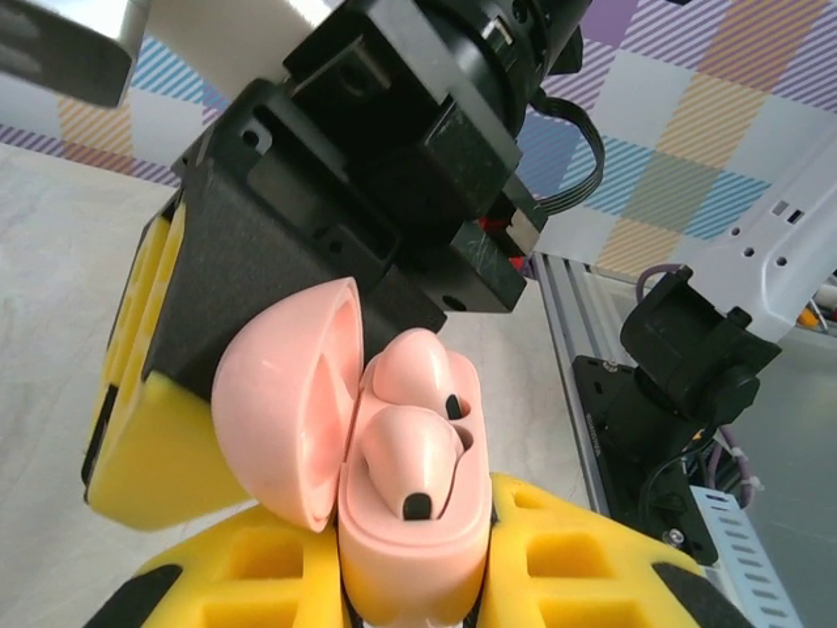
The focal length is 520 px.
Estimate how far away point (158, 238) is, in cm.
11.5
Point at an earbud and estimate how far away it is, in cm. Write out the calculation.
Pixel: (411, 448)
Edge pixels: (391, 509), (423, 408)
Size in pixels = sqrt((423 - 391)**2 + (509 - 408)**2) = 106 px
Physical size ~ 1.4 cm
Distance = focal length * physical size / size in pixels = 520 * 1.4 / 106 = 6.9 cm
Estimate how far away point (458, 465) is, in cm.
6.9
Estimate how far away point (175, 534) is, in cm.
28.2
